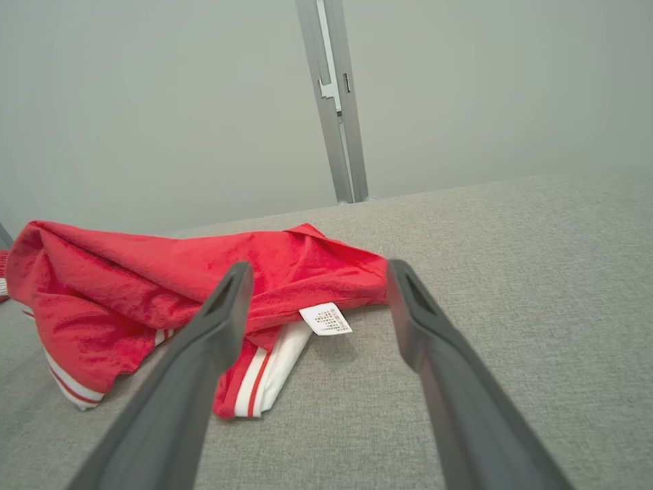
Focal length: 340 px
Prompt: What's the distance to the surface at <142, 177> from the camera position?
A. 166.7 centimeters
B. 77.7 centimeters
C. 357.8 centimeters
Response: B.

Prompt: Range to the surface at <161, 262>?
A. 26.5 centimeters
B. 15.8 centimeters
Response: A.

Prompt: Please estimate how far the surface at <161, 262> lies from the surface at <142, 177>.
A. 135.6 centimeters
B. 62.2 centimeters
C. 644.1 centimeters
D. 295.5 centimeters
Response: B.

